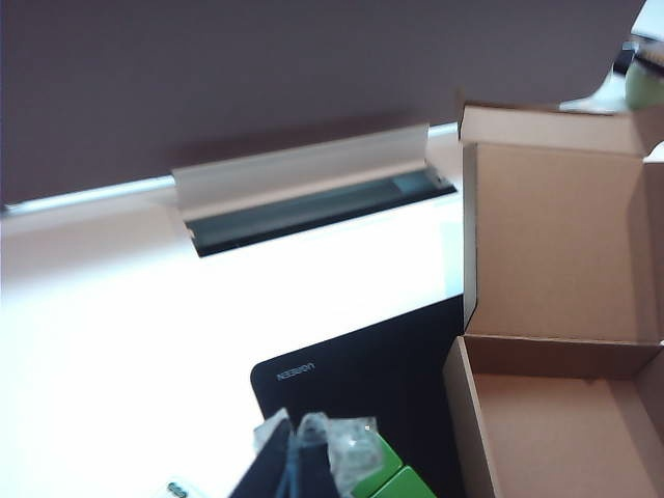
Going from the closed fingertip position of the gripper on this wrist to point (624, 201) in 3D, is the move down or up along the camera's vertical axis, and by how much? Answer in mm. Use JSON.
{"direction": "up", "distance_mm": 86}

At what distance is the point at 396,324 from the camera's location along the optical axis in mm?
501

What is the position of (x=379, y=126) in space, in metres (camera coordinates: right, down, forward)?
(0.057, -0.184, 0.697)

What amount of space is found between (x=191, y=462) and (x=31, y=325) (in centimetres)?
21.8

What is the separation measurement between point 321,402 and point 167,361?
0.150 m

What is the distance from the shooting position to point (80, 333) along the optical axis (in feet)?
1.500

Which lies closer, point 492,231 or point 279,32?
point 492,231

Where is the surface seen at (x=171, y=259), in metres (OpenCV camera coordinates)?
(-0.193, 0.011, 0.538)

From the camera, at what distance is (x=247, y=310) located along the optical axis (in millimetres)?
497

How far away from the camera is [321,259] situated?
1.849 feet

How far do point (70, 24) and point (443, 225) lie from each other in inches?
18.49

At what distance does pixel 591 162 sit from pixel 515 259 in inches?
5.19

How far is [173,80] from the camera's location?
20.40 inches

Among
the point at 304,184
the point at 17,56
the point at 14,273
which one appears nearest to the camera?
the point at 17,56

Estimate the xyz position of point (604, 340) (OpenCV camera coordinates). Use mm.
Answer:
(242, 83, 435)

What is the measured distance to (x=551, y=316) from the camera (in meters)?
0.436

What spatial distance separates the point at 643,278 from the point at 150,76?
1.765 feet

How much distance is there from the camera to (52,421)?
0.394 meters

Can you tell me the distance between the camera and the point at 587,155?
47.1 cm

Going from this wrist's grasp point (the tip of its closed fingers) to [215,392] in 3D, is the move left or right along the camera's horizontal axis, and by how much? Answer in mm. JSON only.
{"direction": "left", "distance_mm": 104}

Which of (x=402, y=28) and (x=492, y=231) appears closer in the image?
(x=492, y=231)

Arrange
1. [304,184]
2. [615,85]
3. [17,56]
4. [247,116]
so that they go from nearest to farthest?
[17,56] < [247,116] < [304,184] < [615,85]

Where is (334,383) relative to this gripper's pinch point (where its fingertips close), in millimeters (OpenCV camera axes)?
(3, 87, 349)

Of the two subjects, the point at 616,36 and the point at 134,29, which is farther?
the point at 616,36

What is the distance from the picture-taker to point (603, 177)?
467 millimetres

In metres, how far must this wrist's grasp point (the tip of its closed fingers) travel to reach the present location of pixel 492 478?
0.294

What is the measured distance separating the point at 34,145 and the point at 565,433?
601mm
